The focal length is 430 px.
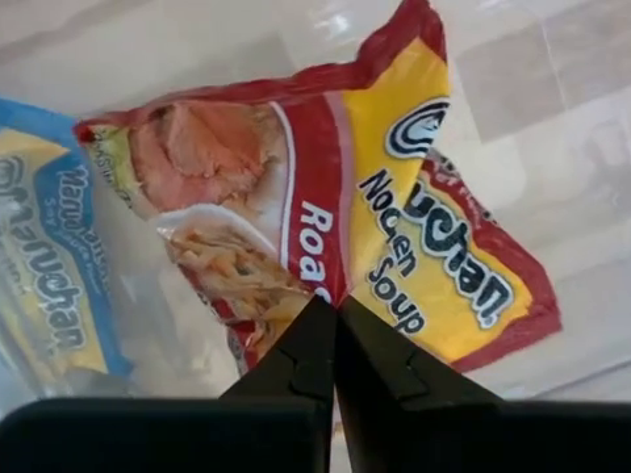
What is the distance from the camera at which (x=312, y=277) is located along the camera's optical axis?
10.5cm

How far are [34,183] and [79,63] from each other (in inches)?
2.81

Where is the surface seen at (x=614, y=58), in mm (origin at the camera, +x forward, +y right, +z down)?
(219, 149, -89)

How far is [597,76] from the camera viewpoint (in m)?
0.220

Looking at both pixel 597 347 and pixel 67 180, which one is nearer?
pixel 67 180

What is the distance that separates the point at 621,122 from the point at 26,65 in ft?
0.991

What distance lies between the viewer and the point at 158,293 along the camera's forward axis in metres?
0.229

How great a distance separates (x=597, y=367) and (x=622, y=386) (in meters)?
0.020

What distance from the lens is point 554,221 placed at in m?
0.232

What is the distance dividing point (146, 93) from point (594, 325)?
0.272 meters

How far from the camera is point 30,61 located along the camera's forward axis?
0.204 meters

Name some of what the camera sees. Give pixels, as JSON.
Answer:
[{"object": "red ramen pack", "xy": [398, 225]}]

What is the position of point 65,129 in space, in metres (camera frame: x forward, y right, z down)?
(0.166, -0.101, -0.043)

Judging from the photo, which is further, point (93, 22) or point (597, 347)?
point (597, 347)

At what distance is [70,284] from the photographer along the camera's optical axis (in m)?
0.183

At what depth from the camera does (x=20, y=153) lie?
16.5cm

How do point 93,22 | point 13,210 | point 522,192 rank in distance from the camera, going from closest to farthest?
point 13,210 → point 93,22 → point 522,192

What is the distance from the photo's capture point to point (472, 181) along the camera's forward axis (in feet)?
0.743
